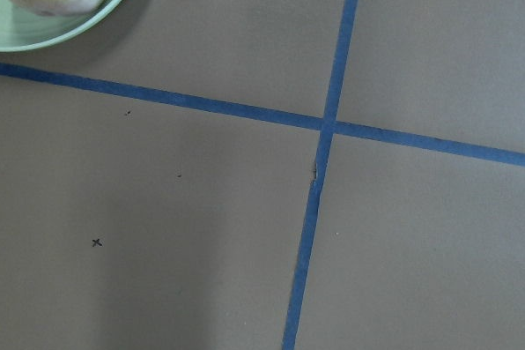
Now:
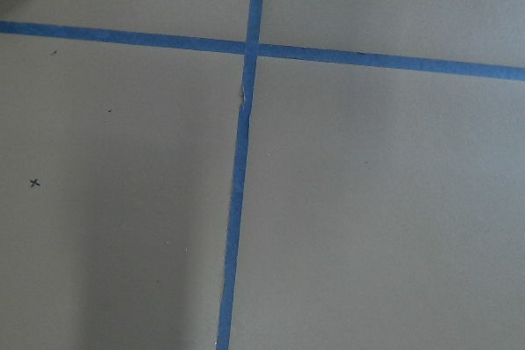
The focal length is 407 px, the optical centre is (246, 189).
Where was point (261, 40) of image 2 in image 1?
[338, 118]
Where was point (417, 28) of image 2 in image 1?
[496, 119]
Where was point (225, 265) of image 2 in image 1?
[283, 342]
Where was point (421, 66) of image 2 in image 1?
[497, 157]
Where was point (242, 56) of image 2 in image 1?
[318, 133]
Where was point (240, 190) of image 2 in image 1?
[304, 267]
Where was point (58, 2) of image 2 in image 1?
[136, 62]
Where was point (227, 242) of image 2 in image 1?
[287, 319]
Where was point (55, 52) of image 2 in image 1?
[129, 112]
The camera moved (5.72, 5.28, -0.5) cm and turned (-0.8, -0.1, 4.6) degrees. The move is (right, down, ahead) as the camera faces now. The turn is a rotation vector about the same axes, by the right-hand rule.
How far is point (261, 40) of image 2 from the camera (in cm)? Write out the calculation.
Same point in image 1: (338, 118)
Lens distortion: small
Corrected for the turn = (338, 118) rotated by (0.8, 0.1, -4.6) degrees = (333, 105)
Parallax in x = 333 - 261 = 72 px
Pixels from centre = 333 - 246 = 87 px
Depth = (focal length · move right - pixels from centre · move ahead) / parallax = (407 · 5.72 - 87 · (-0.5)) / 72 = (2328.04 - (-43.5)) / 72 = 2371.54 / 72 = 32.9 cm
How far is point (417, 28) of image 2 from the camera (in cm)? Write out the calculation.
Same point in image 1: (496, 119)
Lens distortion: small
Corrected for the turn = (496, 119) rotated by (0.8, 0.1, -4.6) degrees = (491, 93)
Parallax in x = 491 - 417 = 74 px
Pixels from centre = 491 - 246 = 245 px
Depth = (focal length · move right - pixels from centre · move ahead) / parallax = (407 · 5.72 - 245 · (-0.5)) / 74 = (2328.04 - (-122.5)) / 74 = 2450.54 / 74 = 33.1 cm
